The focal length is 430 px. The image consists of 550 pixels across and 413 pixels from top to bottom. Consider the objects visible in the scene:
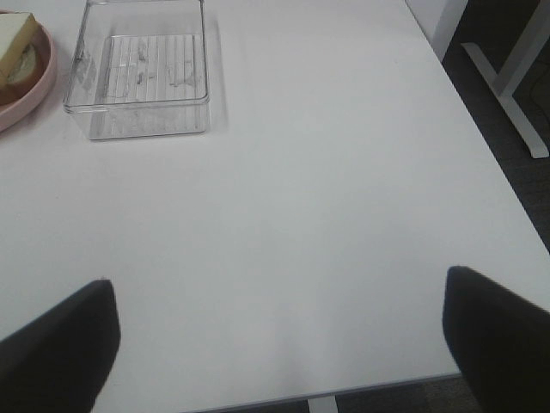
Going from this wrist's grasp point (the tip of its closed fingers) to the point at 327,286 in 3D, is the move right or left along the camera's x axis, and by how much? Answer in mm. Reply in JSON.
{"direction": "right", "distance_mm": 43}

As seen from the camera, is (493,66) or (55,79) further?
(493,66)

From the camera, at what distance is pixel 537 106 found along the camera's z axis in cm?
147.1

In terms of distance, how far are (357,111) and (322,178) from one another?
103 mm

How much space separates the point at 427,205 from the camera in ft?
1.324

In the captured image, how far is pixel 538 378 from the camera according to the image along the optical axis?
82mm

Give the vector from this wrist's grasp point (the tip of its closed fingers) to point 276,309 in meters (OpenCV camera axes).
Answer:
(0.001, 0.062, 0.221)

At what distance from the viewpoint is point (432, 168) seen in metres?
0.429

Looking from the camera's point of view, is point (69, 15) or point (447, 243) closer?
point (447, 243)

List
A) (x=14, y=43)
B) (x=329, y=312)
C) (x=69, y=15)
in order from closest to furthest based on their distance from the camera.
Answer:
(x=329, y=312) → (x=14, y=43) → (x=69, y=15)

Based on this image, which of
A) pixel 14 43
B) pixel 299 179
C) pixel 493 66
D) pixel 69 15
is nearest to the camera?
pixel 299 179

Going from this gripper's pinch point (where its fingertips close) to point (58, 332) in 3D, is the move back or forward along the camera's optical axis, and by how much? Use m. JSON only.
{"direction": "back", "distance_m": 0.030}

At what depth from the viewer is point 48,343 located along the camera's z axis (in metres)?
0.087

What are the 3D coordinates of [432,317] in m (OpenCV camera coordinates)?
(0.124, 0.100, 0.342)

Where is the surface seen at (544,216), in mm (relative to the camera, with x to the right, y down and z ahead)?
(752, 69, 1213)

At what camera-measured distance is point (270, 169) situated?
421mm

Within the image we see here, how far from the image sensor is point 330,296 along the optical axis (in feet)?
1.144

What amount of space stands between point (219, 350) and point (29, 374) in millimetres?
257

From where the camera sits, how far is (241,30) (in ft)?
1.798

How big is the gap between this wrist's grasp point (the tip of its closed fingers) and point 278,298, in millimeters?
232

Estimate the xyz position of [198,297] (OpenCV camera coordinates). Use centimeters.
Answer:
(-6.2, 8.4, 34.4)

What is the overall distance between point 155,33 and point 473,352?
0.529 metres

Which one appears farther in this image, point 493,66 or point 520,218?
point 493,66

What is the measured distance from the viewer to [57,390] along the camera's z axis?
0.293 feet

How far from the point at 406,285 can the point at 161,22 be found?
1.366 ft

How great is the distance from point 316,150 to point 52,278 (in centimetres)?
26.3

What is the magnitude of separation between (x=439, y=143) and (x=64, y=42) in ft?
1.476
